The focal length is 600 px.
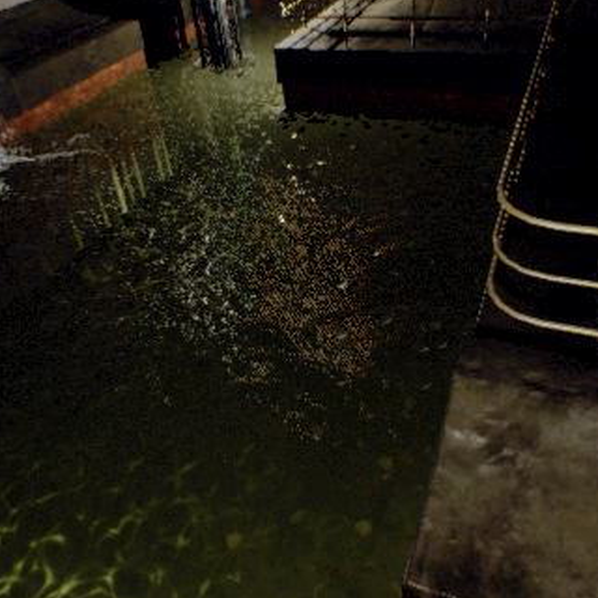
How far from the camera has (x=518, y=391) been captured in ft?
12.8

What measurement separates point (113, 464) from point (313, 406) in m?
3.67

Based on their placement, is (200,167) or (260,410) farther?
(200,167)

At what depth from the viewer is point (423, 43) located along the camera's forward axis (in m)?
10.7

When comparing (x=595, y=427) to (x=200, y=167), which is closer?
(x=595, y=427)

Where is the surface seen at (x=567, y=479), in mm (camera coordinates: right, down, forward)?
(1587, 1052, 3632)

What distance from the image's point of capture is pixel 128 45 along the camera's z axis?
1421cm

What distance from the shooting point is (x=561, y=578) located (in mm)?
3319

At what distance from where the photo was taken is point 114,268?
47.2ft

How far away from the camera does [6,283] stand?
12673 millimetres

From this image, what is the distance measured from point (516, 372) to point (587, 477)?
29.0 inches

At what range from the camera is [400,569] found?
323 inches

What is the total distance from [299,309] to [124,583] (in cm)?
618

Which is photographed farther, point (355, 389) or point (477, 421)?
point (355, 389)

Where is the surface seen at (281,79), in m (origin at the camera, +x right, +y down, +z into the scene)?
(-0.36, -4.43, 11.69)

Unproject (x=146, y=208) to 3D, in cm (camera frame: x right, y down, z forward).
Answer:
(-410, -249, 1593)

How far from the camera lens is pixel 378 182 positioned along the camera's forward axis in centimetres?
1237

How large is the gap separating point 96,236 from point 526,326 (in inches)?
478

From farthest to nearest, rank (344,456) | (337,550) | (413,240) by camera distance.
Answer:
(413,240), (344,456), (337,550)

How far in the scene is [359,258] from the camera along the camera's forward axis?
43.9ft

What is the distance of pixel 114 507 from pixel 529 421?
7.92 metres

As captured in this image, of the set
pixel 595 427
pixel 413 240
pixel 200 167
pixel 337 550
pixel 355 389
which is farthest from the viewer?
pixel 200 167

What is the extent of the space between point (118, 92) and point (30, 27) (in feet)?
7.94
